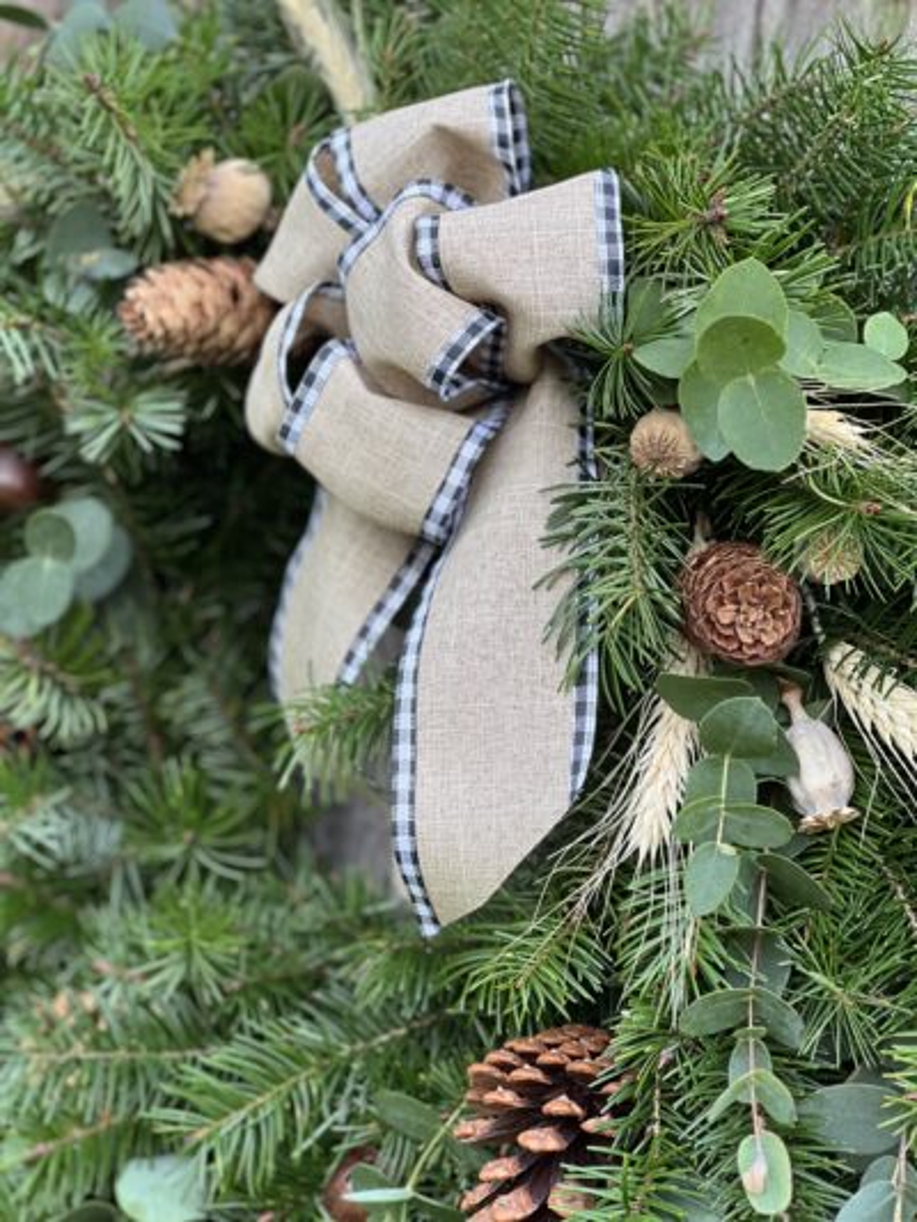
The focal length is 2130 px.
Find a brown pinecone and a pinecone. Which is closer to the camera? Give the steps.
Brown pinecone: pixel (537, 1122), depth ≈ 66.2 cm
Pinecone: pixel (198, 310), depth ≈ 80.4 cm
Comparison: 66.2 < 80.4
Answer: brown pinecone
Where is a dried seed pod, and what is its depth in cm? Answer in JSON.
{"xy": [817, 769], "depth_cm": 64.8}
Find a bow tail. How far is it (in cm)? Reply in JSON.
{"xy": [489, 679], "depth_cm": 67.4}
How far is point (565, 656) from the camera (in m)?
0.666
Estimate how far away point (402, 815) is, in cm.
67.9
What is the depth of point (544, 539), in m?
0.673
